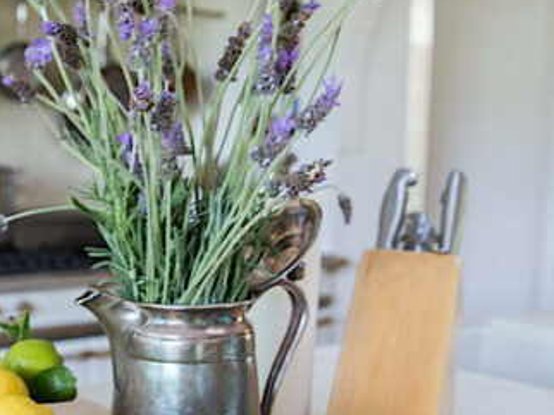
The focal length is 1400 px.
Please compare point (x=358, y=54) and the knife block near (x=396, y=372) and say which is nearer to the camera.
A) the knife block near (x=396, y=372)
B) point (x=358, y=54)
A
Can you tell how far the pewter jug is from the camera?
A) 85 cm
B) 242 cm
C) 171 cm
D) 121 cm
D
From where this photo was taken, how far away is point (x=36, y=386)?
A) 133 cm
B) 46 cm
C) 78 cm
A
